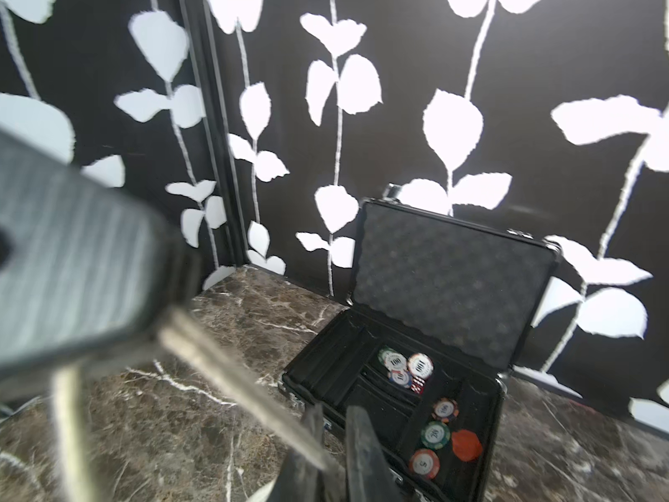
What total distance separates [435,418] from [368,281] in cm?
23.6

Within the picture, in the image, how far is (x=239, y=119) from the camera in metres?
0.62

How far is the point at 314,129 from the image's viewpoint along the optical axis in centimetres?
53.5

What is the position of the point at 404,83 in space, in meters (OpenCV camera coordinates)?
(0.104, -0.233, 0.428)

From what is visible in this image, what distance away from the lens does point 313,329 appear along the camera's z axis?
0.57 metres

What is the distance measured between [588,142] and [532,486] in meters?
0.41

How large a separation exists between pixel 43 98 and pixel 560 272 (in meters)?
0.80

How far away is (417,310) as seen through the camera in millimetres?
500

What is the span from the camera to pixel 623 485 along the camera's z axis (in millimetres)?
354

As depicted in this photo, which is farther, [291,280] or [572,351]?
[291,280]

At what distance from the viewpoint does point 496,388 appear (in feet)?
1.42

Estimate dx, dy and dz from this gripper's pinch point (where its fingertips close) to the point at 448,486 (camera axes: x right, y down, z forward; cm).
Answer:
(14.0, 21.4, 24.2)

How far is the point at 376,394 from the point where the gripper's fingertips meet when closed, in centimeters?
38.7

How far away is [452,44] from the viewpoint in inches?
14.96

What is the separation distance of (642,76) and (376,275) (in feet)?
1.31

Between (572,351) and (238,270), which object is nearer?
(572,351)

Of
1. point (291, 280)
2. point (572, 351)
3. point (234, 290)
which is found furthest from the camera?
point (291, 280)

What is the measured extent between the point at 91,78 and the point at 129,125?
0.08 meters

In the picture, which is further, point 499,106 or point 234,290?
point 234,290

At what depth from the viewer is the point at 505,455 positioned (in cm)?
38.1

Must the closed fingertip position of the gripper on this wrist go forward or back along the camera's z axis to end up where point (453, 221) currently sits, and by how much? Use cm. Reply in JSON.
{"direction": "forward", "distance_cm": 33.1}

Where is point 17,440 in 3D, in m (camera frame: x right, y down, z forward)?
(-0.447, 0.249, 0.382)

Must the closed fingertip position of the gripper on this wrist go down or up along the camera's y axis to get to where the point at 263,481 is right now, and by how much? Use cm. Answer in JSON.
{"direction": "down", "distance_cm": 22.1}

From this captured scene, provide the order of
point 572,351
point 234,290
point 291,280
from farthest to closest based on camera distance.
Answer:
1. point 291,280
2. point 234,290
3. point 572,351

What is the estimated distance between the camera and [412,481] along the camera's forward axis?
32.0 centimetres

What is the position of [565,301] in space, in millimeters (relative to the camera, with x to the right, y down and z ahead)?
(356, 73, 435)

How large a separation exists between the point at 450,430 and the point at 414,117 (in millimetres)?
431
